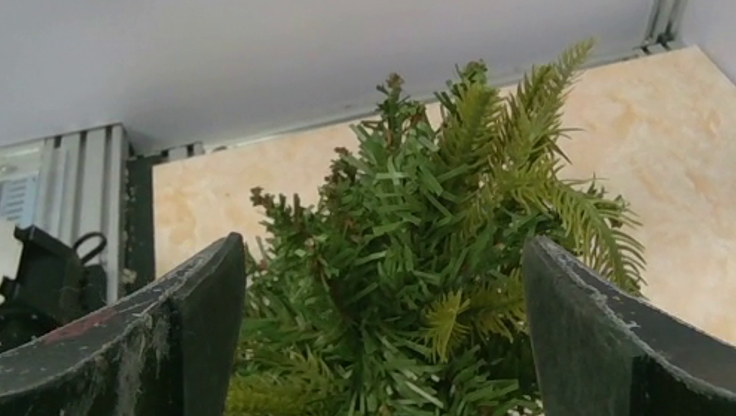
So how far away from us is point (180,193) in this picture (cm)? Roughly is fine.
About 72 centimeters.
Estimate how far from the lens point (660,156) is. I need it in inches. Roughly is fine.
Roughly 27 inches from the viewpoint.
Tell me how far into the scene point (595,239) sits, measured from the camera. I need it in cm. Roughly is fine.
Approximately 18 centimeters.
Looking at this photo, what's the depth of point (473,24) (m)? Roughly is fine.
0.80 meters.
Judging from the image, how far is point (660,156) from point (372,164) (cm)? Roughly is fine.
~54 centimeters
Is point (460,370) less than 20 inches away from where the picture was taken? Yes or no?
yes
